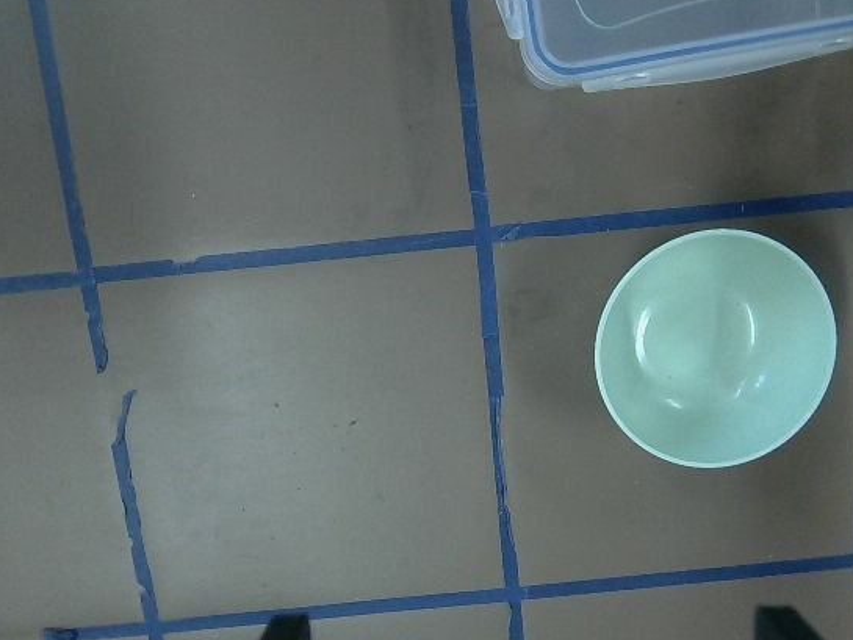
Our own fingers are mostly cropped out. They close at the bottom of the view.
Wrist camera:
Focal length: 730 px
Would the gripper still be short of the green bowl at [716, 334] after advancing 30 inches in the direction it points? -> No
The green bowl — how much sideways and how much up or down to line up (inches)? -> Right: 5.5 inches, up: 1.7 inches
